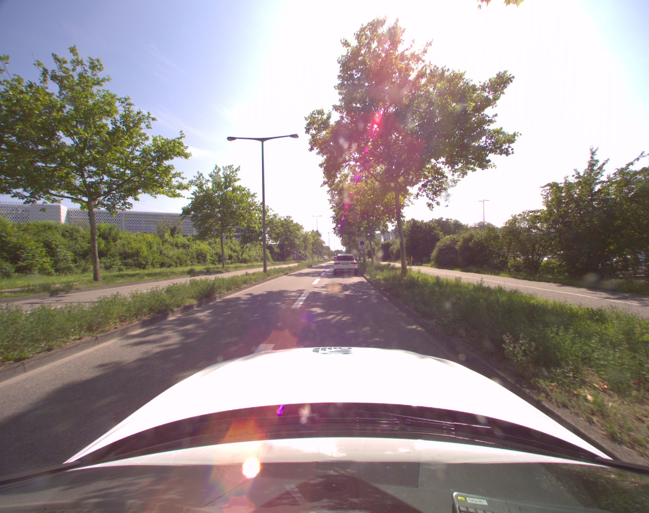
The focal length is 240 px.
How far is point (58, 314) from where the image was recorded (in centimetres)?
394

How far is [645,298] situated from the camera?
273 inches

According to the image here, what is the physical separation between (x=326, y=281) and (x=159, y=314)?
29.0ft

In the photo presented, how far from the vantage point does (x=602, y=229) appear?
978 cm

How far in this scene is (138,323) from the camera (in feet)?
17.0

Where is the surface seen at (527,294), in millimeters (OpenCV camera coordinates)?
(5801, 1148, 7079)

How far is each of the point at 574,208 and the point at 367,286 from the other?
962 cm

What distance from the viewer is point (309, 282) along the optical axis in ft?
45.2

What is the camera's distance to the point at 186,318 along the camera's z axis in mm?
6016

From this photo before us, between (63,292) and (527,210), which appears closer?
(63,292)

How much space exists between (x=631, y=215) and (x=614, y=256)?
5.73 feet

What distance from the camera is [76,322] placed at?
4.37 meters

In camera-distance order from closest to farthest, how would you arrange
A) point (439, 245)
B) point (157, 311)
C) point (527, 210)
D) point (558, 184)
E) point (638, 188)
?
point (157, 311), point (638, 188), point (558, 184), point (527, 210), point (439, 245)

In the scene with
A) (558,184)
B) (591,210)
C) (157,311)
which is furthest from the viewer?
(558,184)

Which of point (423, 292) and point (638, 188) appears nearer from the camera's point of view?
point (423, 292)

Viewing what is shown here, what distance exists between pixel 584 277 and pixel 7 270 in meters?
36.4

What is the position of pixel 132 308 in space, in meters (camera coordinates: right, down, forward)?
(-4.58, 1.24, 5.67)

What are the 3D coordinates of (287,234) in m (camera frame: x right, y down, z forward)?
(-9.75, -4.81, 57.24)

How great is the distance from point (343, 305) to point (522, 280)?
10.1m

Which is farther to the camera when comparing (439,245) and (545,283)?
(439,245)

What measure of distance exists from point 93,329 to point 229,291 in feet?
17.3

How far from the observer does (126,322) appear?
5.03m

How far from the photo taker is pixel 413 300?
6746 millimetres
